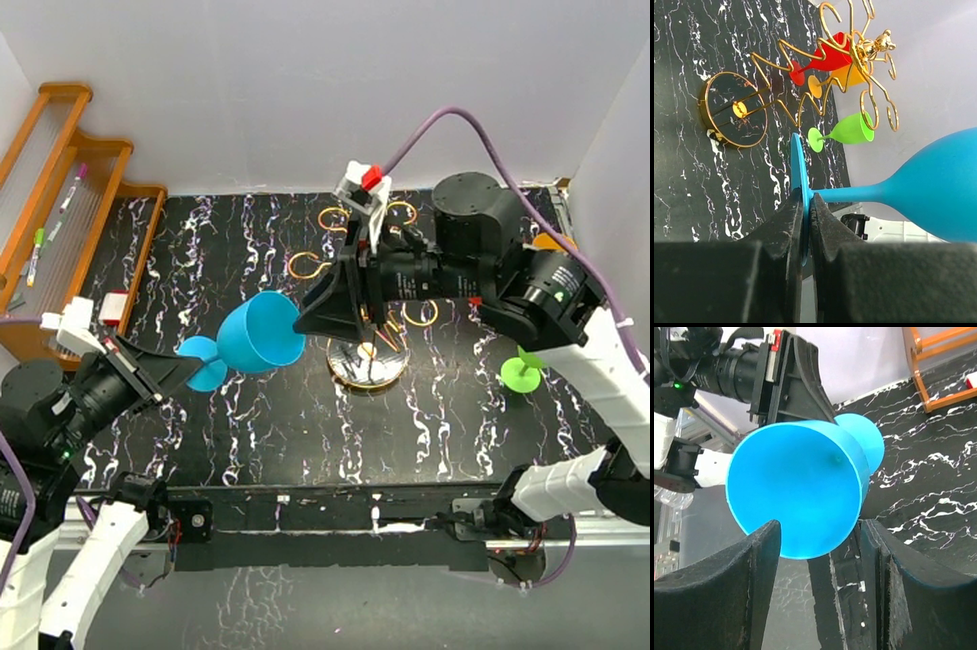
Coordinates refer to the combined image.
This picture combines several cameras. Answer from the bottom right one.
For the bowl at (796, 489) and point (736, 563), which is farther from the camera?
bowl at (796, 489)
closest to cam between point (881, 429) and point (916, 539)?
point (916, 539)
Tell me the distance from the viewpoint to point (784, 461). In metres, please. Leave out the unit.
0.206
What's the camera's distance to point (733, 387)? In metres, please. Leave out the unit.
0.322
